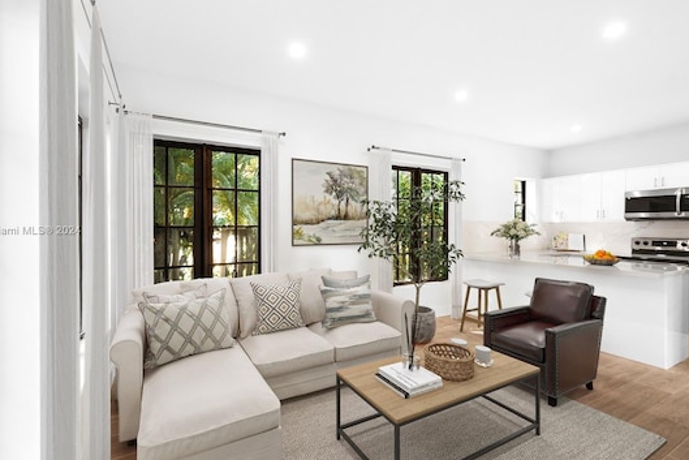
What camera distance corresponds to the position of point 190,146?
10.7 feet

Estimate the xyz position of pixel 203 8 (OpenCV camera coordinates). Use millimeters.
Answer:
(-920, -1436, 2096)

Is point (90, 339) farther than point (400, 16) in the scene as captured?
No

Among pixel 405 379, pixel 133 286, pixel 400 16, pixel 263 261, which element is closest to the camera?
pixel 405 379

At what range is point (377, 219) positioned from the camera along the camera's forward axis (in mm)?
3618

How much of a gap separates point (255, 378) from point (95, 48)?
183 cm

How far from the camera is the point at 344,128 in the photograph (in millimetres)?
4017

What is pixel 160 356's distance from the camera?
6.86 ft

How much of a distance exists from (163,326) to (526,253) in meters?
5.58

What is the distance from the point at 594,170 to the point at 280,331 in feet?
19.0

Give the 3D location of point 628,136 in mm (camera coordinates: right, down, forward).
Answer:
(4368, -1448, 5285)

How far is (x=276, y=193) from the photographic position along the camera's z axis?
3.44 m

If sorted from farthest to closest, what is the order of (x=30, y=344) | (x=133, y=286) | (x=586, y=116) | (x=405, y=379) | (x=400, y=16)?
(x=586, y=116) > (x=133, y=286) > (x=400, y=16) > (x=405, y=379) > (x=30, y=344)

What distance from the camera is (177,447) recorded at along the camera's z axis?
1.50 m

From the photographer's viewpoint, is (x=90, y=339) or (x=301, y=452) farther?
(x=301, y=452)

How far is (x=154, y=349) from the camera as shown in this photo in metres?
2.08

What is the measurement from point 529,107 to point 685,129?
8.65 feet

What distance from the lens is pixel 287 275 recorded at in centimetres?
316

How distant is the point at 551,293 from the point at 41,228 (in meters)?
3.50

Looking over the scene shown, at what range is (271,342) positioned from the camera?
2.56 metres

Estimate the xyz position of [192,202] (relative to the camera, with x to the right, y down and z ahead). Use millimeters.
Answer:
(-1549, -275, 3245)

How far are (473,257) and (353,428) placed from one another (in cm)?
326

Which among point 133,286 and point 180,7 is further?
point 133,286
